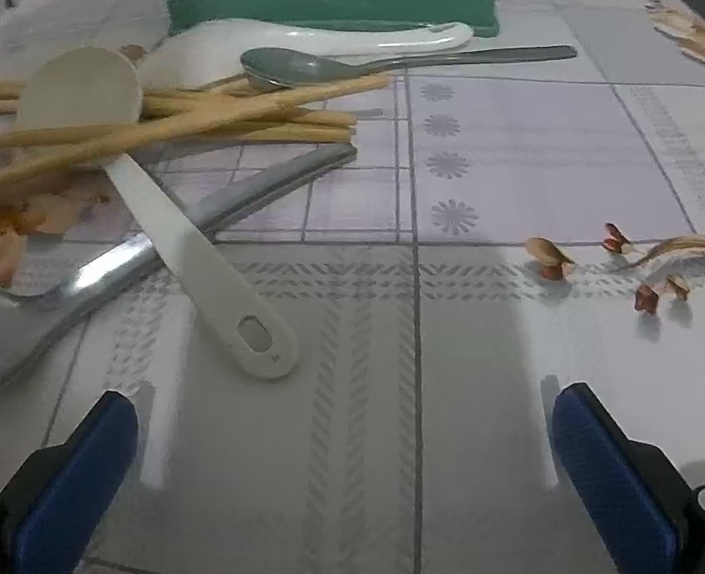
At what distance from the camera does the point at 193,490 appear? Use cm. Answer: 11.0 centimeters
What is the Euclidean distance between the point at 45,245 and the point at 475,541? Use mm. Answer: 164 millimeters
